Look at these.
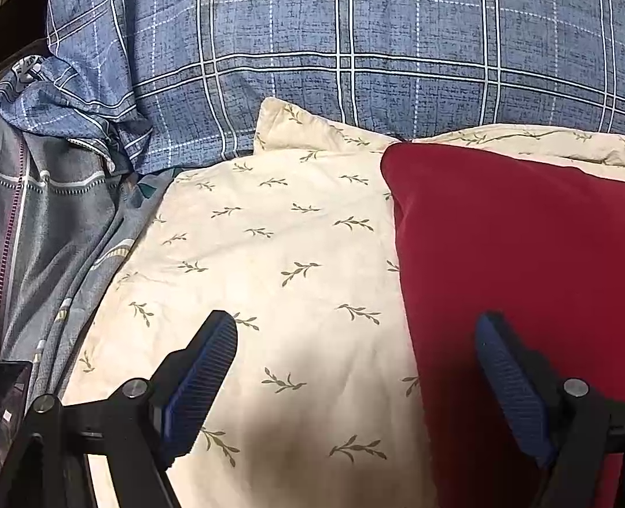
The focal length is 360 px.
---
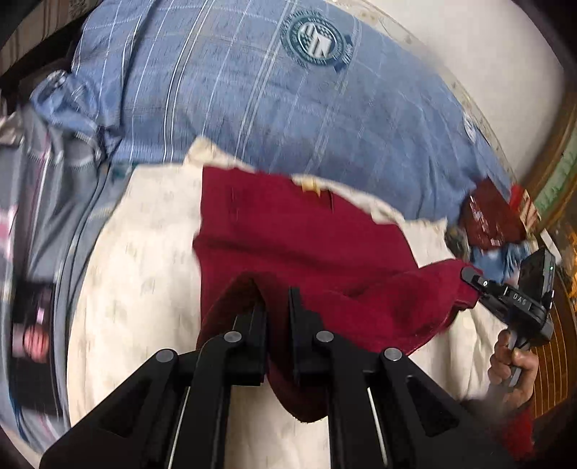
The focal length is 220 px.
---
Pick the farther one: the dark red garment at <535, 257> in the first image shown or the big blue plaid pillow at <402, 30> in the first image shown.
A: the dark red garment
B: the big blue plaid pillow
B
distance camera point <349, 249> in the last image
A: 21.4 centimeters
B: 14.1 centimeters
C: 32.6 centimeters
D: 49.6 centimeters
C
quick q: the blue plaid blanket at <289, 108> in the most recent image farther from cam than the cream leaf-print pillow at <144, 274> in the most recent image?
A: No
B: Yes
B
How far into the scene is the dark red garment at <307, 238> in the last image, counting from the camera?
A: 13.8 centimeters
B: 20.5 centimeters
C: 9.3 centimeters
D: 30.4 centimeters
D
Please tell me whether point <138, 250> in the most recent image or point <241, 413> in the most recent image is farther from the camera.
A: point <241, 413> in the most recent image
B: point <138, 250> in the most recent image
B
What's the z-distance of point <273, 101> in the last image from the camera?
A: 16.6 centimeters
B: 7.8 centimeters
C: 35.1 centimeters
C
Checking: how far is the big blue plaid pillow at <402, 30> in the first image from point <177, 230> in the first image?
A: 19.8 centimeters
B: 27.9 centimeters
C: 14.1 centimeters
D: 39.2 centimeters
B
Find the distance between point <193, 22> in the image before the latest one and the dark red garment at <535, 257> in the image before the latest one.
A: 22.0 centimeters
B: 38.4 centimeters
B
